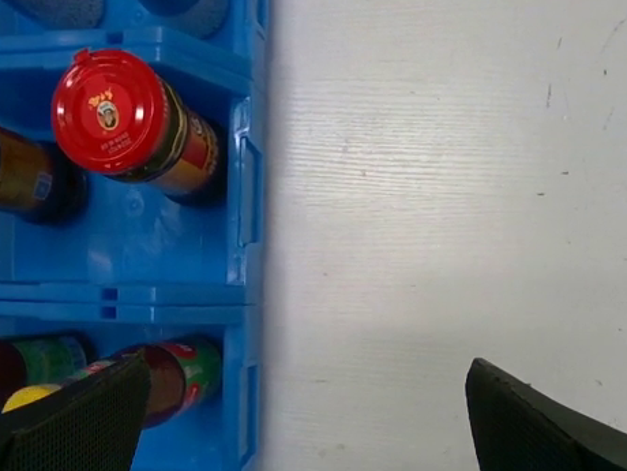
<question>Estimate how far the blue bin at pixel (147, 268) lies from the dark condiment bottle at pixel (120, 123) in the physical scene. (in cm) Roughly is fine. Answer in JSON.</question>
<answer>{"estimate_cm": 17}</answer>
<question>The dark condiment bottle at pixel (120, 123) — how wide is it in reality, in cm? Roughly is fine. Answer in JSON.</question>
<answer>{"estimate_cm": 6}</answer>
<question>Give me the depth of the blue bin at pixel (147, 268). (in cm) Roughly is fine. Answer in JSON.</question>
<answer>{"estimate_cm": 43}</answer>
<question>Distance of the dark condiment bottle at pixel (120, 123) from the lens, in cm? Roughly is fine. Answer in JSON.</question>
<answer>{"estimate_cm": 28}</answer>
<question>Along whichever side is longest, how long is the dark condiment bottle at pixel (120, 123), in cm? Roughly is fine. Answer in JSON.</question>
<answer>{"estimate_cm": 11}</answer>
